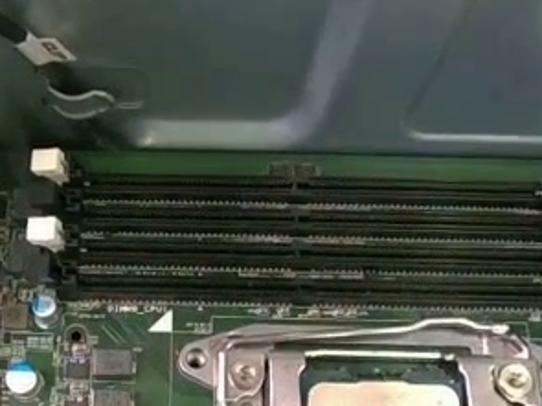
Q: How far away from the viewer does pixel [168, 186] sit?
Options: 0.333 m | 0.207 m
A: 0.207 m
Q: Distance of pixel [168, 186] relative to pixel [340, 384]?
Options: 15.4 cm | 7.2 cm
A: 7.2 cm
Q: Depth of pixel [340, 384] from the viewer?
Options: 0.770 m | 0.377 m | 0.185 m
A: 0.185 m
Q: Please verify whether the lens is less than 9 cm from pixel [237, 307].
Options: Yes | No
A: No
